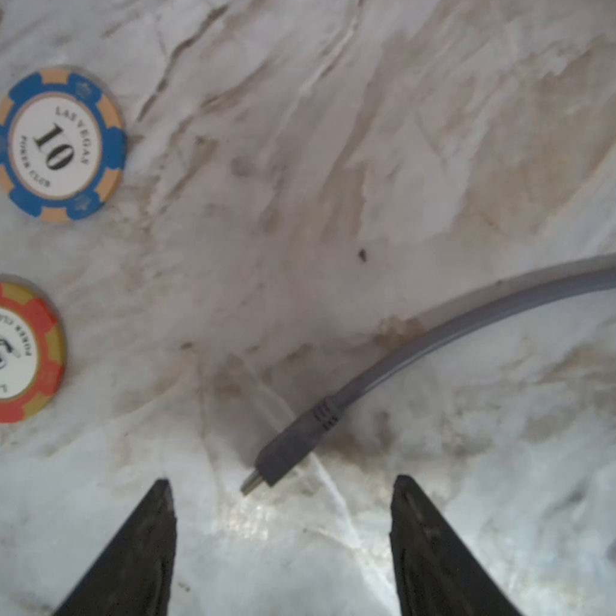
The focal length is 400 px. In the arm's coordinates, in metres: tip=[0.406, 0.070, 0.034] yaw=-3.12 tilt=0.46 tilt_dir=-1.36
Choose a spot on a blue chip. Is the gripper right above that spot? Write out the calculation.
Blue chip: at (58, 145)
Spot straight below the gripper: (286, 466)
Offset right in the picture ≈ -0.066 m
Offset up in the picture ≈ 0.085 m
Picture right, in the arm's axes = (cos(yaw), sin(yaw)) = (cos(-3.12), sin(-3.12)) = (-1.000, -0.022)
Picture up, in the arm's axes = (-sin(yaw), cos(yaw)) = (0.022, -1.000)
Move = offset right * picture right + offset up * picture up = -0.066 * (-1.000, -0.022) + 0.085 * (0.022, -1.000) = (0.068, -0.084) m
Target = tip + move = (0.406, 0.070) + (0.068, -0.084) = (0.474, -0.014) m
Distance to move = sqrt(0.068^2 + (-0.084)^2) = 0.108 m
Lined up (within 0.02 m)? 0.108 >= 0.02, so no
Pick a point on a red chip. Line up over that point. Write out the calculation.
Red chip: at (1, 352)
Spot straight below the gripper: (286, 466)
Offset right in the picture ≈ -0.086 m
Offset up in the picture ≈ 0.028 m
Picture right, in the arm's axes = (cos(yaw), sin(yaw)) = (cos(-3.12), sin(-3.12)) = (-1.000, -0.022)
Picture up, in the arm's axes = (-sin(yaw), cos(yaw)) = (0.022, -1.000)
Move = offset right * picture right + offset up * picture up = -0.086 * (-1.000, -0.022) + 0.028 * (0.022, -1.000) = (0.087, -0.026) m
Target = tip + move = (0.406, 0.070) + (0.087, -0.026) = (0.493, 0.044) m
Distance to move = sqrt(0.087^2 + (-0.026)^2) = 0.091 m
Already lined up (within 0.02 m)? 0.091 >= 0.02, so no
